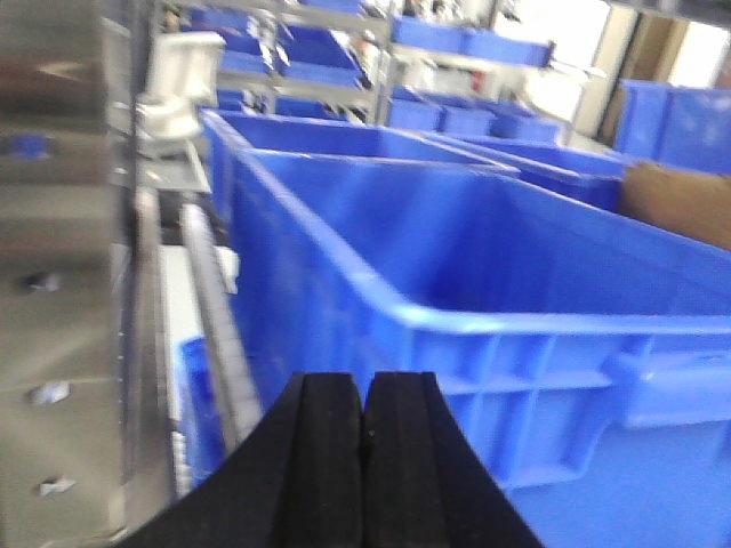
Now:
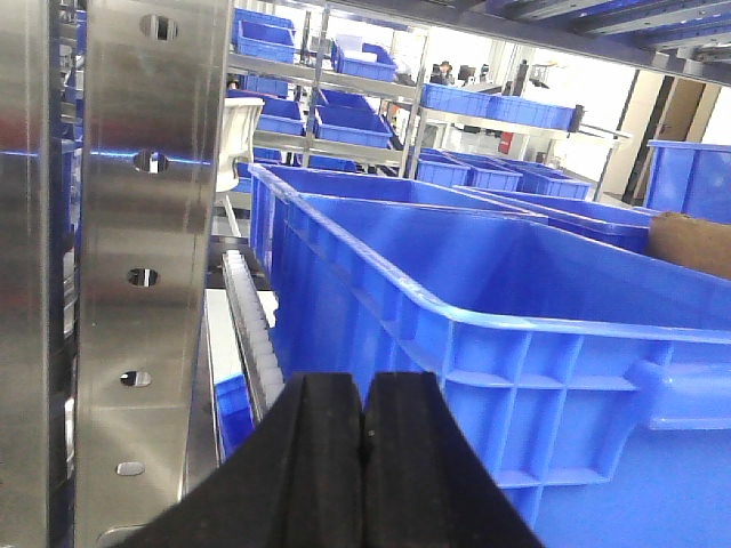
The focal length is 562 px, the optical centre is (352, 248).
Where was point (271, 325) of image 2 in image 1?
[232, 292]
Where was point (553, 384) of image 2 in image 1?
[522, 384]
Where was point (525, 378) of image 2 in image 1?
[493, 379]
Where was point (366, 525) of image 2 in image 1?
on the gripper
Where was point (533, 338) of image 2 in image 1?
[501, 340]
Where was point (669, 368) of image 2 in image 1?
[649, 360]
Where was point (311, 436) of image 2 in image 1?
on the gripper
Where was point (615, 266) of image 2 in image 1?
[587, 224]
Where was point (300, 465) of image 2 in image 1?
on the gripper
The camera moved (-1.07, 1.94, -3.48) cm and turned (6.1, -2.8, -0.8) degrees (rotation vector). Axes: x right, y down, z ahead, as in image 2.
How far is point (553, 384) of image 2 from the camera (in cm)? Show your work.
In image 1: (522, 384)
Lens distortion: small
With the camera's turn undone = (522, 384) rotated by (-6.1, 2.8, 0.8) degrees = (556, 455)
Disparity in y = 455 - 384 = 71 px
Pixels from centre = 455 - 248 = 207 px
Depth = (focal length · move down - pixels from centre · move ahead) / disparity = (562 · 1.94 - 207 · (-3.48)) / 71 = (1090.28 - (-720.36)) / 71 = 1810.64 / 71 = 25.5 cm
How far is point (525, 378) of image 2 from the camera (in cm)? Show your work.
In image 1: (493, 379)
Lens distortion: small
With the camera's turn undone = (493, 379) rotated by (-6.1, 2.8, 0.8) degrees = (525, 449)
Disparity in y = 449 - 378 = 71 px
Pixels from centre = 449 - 248 = 201 px
Depth = (focal length · move down - pixels from centre · move ahead) / disparity = (562 · 1.94 - 201 · (-3.48)) / 71 = (1090.28 - (-699.48)) / 71 = 1789.76 / 71 = 25.2 cm
